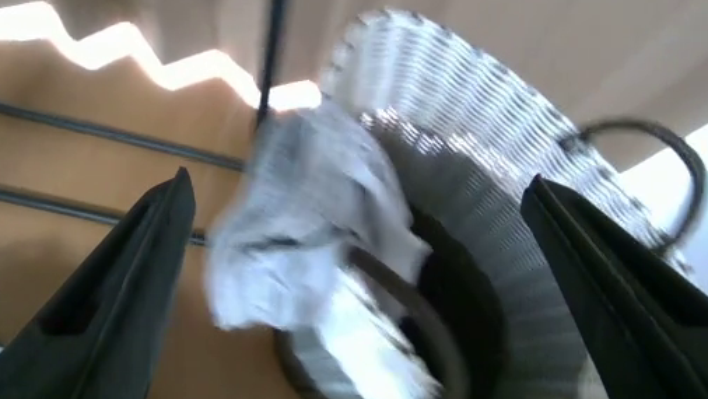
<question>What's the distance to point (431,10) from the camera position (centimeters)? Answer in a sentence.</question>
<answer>Along the camera's viewing axis, point (431,10) is 68.7 cm out.</answer>
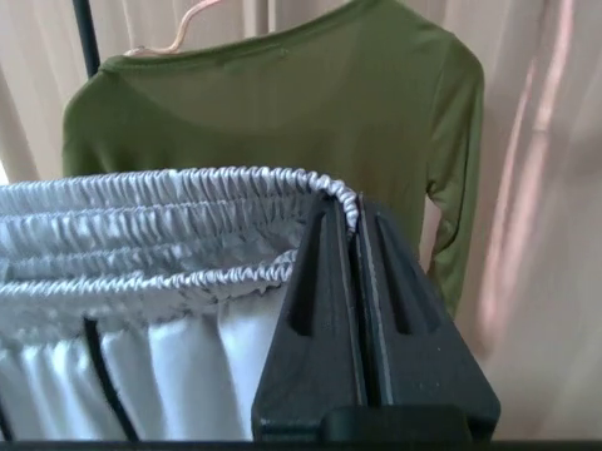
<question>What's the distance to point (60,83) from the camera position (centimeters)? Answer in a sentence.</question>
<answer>Along the camera's viewing axis, point (60,83) is 76.8 cm out.</answer>
